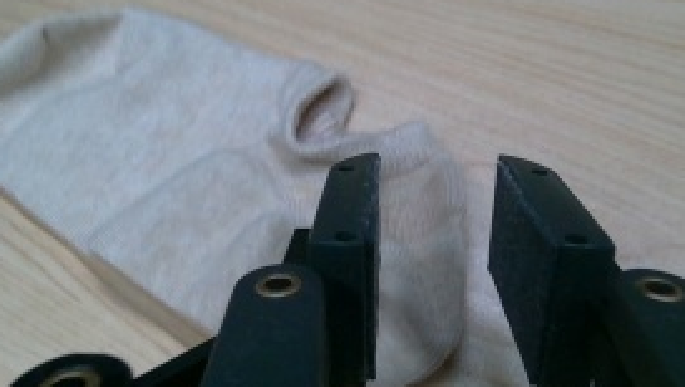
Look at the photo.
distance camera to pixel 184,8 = 21.0 centimeters
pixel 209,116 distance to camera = 17.0 centimeters
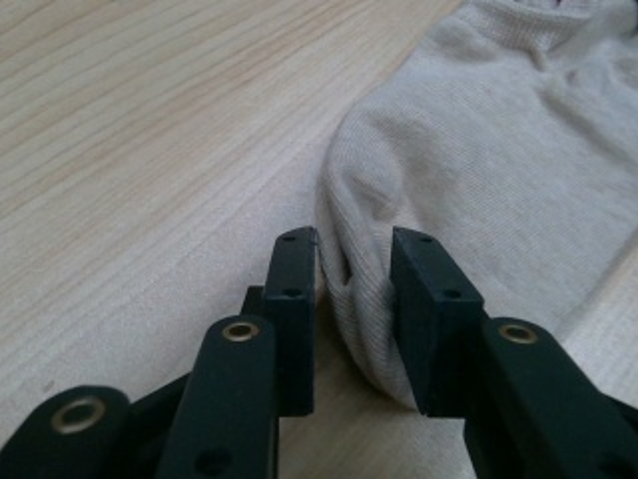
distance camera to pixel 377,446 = 10.4 centimeters
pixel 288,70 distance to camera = 15.0 centimeters
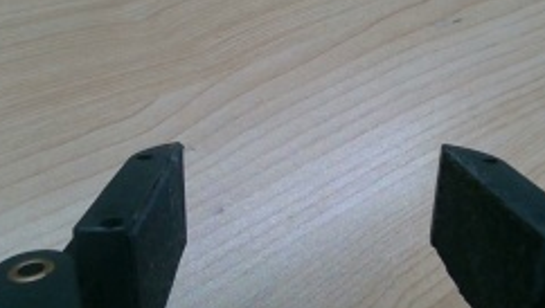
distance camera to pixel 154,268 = 8.1 centimeters
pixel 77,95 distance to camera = 19.1 centimeters
